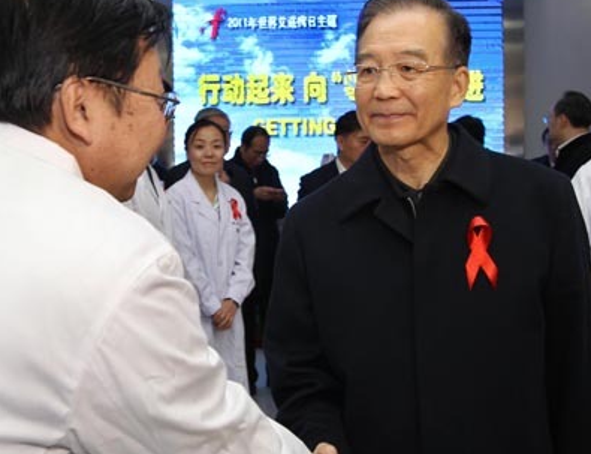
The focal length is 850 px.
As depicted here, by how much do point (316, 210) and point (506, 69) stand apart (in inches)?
266

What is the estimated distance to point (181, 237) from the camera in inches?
145

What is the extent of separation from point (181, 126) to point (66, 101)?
7.20 meters

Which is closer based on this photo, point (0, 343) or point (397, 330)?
point (0, 343)

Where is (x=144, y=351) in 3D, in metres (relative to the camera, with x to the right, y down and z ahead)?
(-0.16, 0.13, 0.89)

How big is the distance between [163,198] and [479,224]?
1.45m

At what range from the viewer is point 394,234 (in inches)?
56.6

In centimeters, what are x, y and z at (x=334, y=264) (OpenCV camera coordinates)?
(7, 6, 145)

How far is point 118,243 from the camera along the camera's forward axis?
0.90 metres

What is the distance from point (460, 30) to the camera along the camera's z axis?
1.48 metres

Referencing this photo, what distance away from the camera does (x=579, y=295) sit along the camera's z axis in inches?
56.0

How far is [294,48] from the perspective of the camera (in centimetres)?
796

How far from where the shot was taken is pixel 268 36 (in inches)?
315

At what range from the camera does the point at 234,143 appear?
8086 mm

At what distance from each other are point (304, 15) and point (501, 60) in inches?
73.9

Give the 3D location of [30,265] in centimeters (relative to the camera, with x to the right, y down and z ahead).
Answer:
(-27, 4, 86)

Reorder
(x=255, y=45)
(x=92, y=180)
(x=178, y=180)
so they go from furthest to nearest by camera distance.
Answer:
(x=255, y=45)
(x=178, y=180)
(x=92, y=180)

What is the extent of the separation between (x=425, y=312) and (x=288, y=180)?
658 centimetres

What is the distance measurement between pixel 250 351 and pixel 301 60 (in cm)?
353

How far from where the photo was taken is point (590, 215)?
2.35 m

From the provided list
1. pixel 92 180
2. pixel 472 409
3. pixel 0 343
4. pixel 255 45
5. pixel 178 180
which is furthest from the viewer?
pixel 255 45

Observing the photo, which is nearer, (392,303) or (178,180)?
(392,303)

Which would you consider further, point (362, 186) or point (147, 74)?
point (362, 186)
